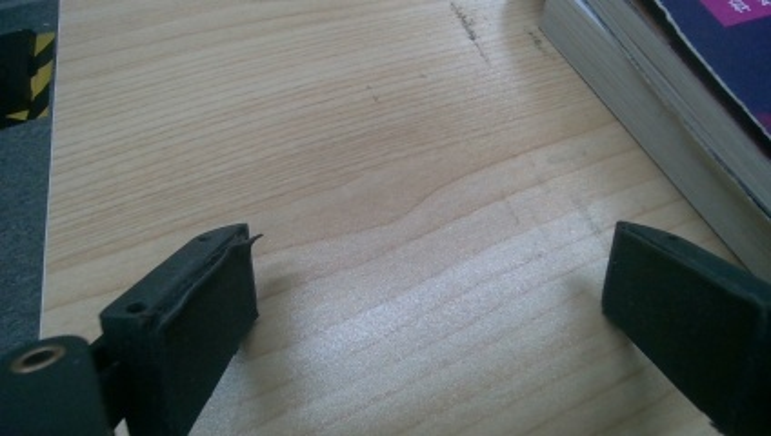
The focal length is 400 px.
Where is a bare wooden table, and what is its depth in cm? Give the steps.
Location: (364, 182)
Edges: (50, 218), (700, 218)
Size in the image = 700 − 50 = 650 px
True size ≈ 18.8 cm
Distance from the camera = focal length × true size ÷ size in the image = 400 × 18.8 ÷ 650 = 11.6 cm
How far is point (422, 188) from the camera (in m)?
0.116
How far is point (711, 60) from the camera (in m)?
0.094
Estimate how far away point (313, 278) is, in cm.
10.5
